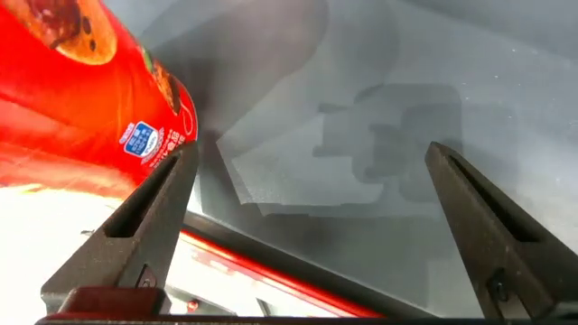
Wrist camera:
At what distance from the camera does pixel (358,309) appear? 126 millimeters
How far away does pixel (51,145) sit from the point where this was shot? 75 millimeters
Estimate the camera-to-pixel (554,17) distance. 159 millimeters
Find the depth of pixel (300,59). 155 millimeters
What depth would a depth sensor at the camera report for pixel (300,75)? 152 millimeters
